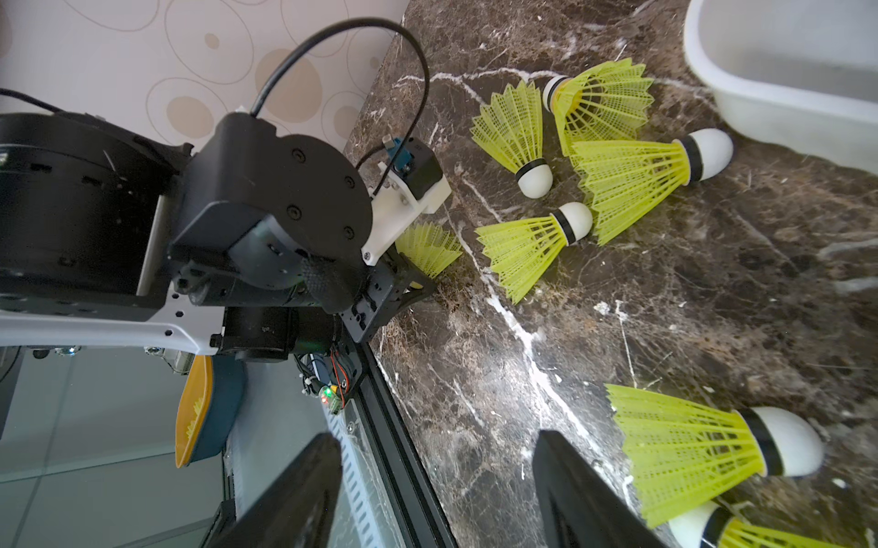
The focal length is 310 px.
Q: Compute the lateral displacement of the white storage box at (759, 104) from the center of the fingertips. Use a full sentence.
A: The horizontal offset in the image from the tool tip to the white storage box at (759, 104) is 13.7 centimeters right.
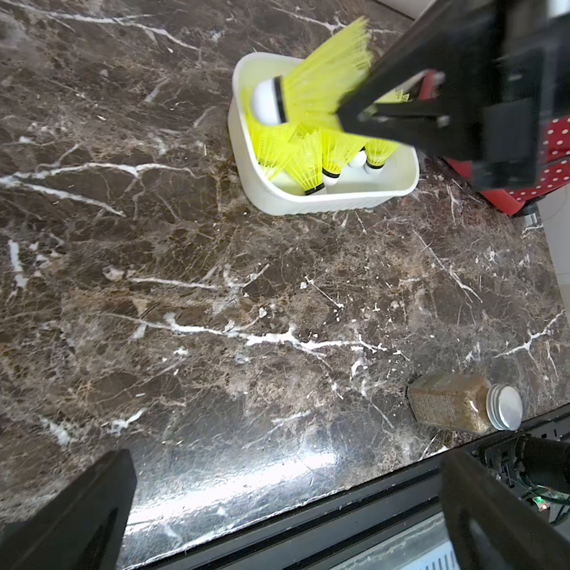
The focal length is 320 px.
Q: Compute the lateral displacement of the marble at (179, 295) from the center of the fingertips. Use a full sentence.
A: The horizontal offset in the image from the tool tip to the marble at (179, 295) is 10.6 centimeters left.
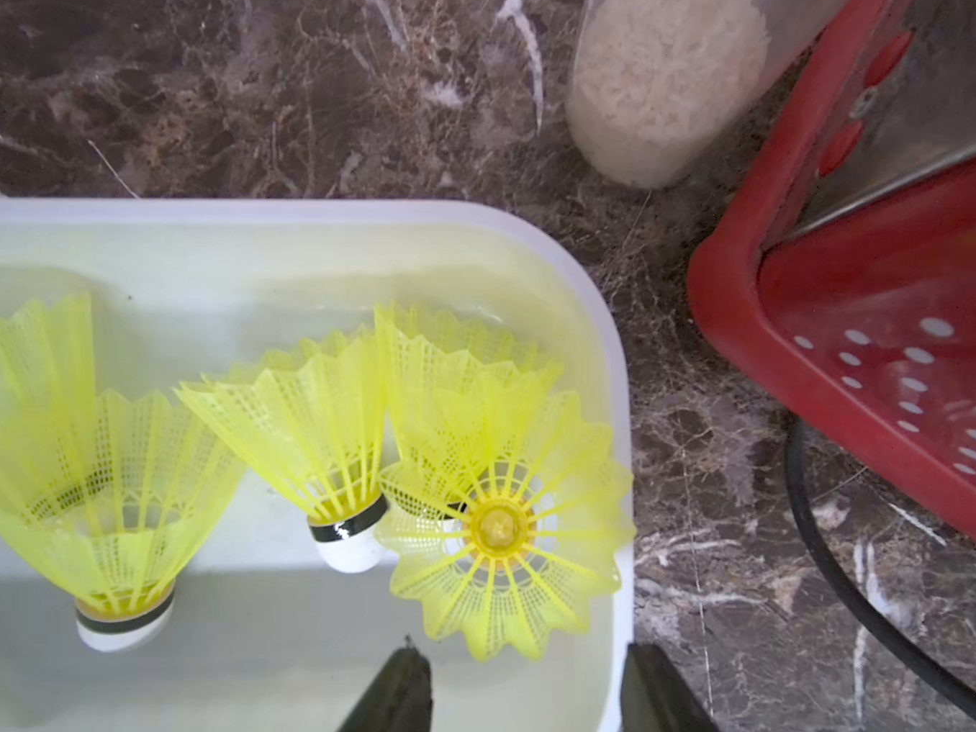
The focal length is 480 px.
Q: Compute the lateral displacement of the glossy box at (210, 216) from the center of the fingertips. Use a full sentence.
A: The horizontal offset in the image from the tool tip to the glossy box at (210, 216) is 8.2 centimeters left.
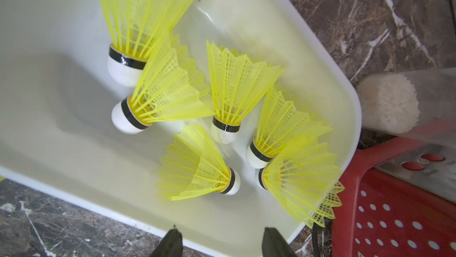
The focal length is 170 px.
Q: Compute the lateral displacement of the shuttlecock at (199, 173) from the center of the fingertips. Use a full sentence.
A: The horizontal offset in the image from the tool tip to the shuttlecock at (199, 173) is 2.1 centimeters left.
